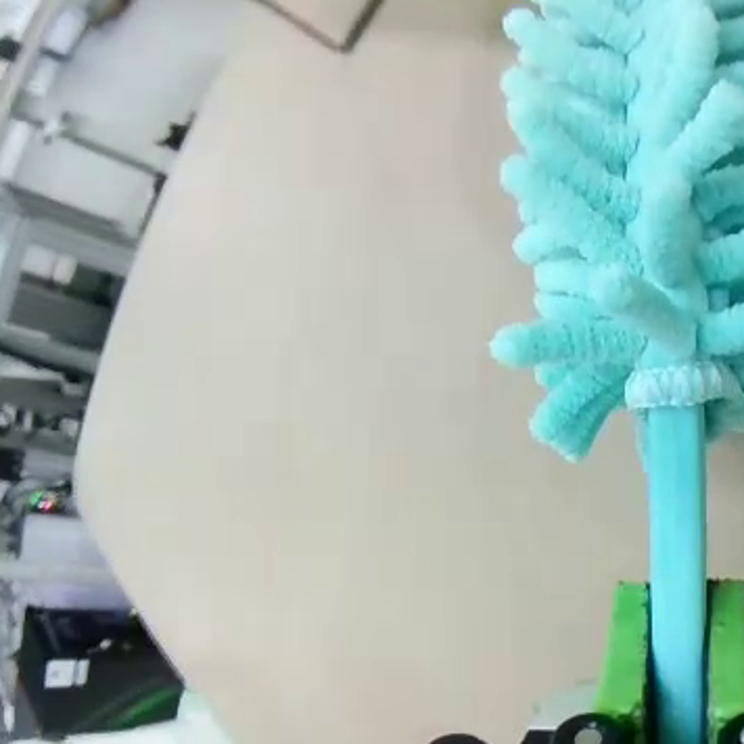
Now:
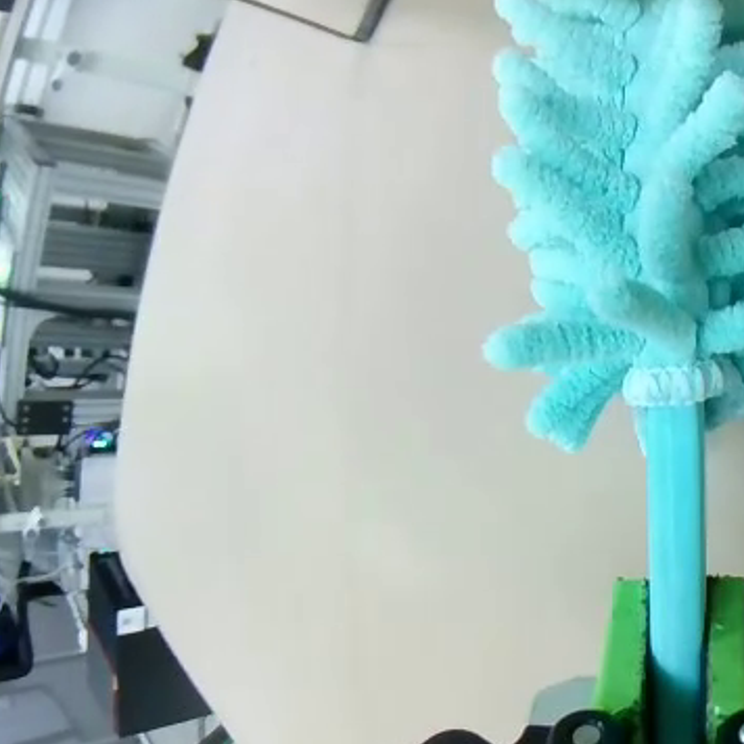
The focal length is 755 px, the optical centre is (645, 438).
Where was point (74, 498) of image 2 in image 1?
[15, 553]
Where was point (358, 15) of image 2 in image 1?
[347, 27]
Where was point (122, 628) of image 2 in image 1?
[50, 680]
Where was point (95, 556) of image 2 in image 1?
[30, 611]
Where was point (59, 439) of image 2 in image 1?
[6, 492]
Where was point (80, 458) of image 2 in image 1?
[24, 515]
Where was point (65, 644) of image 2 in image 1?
out of view
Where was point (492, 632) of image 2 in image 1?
[393, 448]
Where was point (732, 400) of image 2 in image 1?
moved
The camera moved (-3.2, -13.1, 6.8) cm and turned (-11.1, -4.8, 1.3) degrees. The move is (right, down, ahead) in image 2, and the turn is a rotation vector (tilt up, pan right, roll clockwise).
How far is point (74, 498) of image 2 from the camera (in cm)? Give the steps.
Match in image 1: (15, 553)
Lens distortion: too large to triangulate
Depth by eye ≈ 168.4 cm
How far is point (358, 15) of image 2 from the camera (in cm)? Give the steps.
Match in image 1: (347, 27)
Lens distortion: too large to triangulate
Depth by eye ≈ 30.6 cm
